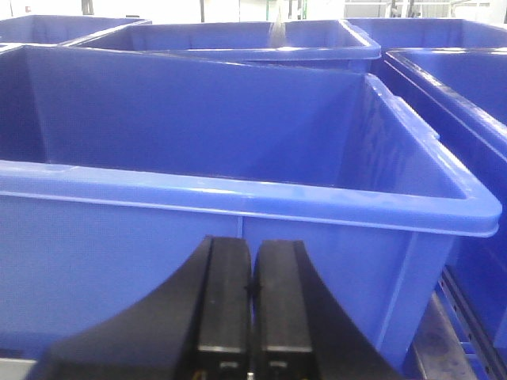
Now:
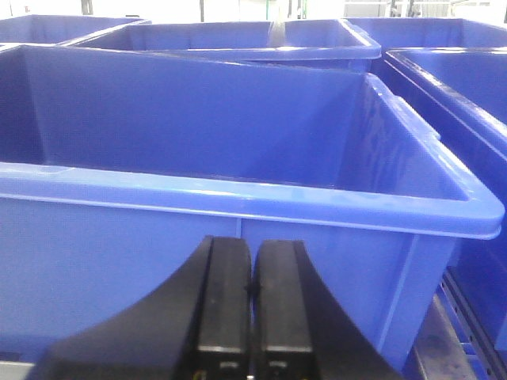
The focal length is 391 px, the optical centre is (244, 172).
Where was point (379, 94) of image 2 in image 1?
[379, 94]
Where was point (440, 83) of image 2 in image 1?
[439, 83]
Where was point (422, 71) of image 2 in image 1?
[422, 71]
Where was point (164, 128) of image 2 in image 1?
[165, 128]
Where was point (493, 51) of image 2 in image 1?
[492, 51]
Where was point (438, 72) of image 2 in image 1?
[438, 72]
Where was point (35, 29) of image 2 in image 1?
[36, 29]
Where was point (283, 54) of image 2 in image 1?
[284, 54]
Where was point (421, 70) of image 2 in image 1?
[420, 70]
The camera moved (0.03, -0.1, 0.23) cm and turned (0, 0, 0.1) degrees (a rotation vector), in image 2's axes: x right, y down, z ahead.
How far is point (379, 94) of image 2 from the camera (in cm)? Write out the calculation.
Same point in image 1: (379, 94)
Lens distortion: small
Corrected for the turn = (379, 94) rotated by (0, 0, -0.1) degrees = (379, 94)
Parallax in x = 379 - 379 = 0 px, too small to triangulate
Depth by eye: about 43.3 cm
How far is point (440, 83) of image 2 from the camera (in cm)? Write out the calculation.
Same point in image 1: (439, 83)
Lens distortion: small
Corrected for the turn = (439, 83) rotated by (0, 0, -0.1) degrees = (439, 83)
Parallax in x = 439 - 440 = -1 px, too small to triangulate
Depth by eye: about 44.0 cm
